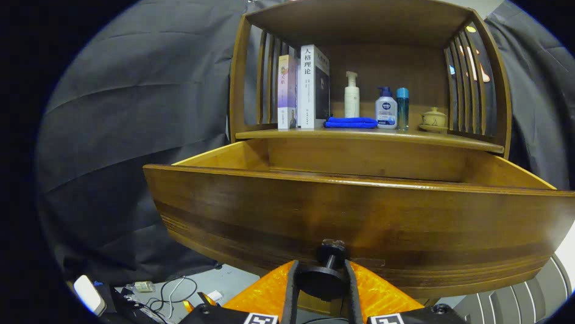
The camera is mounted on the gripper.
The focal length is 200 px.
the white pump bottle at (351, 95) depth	20.8 in
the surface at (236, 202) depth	6.7 in
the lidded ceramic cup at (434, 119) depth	16.8 in
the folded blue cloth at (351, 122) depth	19.3 in
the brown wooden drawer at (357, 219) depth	5.0 in
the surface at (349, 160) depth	17.2 in
